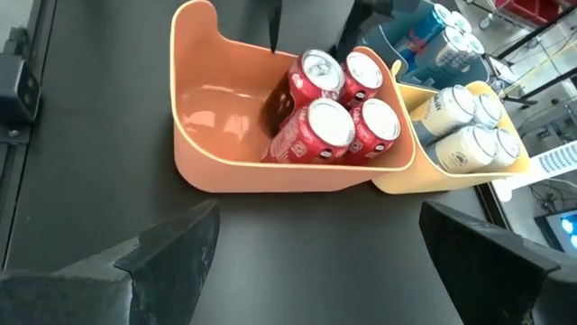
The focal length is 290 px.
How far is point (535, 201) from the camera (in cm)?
243.3
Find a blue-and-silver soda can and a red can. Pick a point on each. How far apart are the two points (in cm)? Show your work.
Blue-and-silver soda can: at (445, 113), depth ≈ 44.8 cm
Red can: at (311, 141), depth ≈ 29.0 cm
Difference across the image ≈ 22.5 cm
Depth difference = 44.8 - 29.0 = 15.8 cm
Total distance = sqrt(difference across the image^2 + depth difference^2) = sqrt(22.5^2 + 15.8^2) = 27.5 cm
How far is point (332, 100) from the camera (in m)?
0.307
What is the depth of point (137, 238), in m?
0.073
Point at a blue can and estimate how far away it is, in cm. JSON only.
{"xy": [437, 19], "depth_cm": 51.6}
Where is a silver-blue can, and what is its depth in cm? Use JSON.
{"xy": [489, 108], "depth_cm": 47.9}
